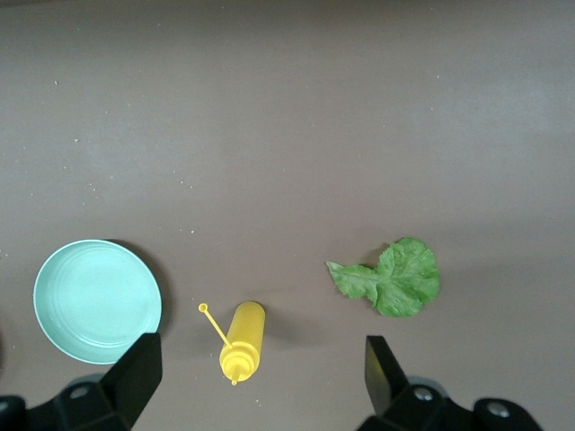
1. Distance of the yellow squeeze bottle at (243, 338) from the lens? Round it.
42 cm
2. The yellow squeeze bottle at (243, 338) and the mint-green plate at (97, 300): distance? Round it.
28 cm
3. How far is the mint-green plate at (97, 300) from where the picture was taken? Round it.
55 cm
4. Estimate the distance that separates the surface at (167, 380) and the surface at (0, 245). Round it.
34 cm
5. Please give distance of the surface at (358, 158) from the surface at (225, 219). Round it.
22 cm
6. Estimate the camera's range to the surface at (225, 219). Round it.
53 cm
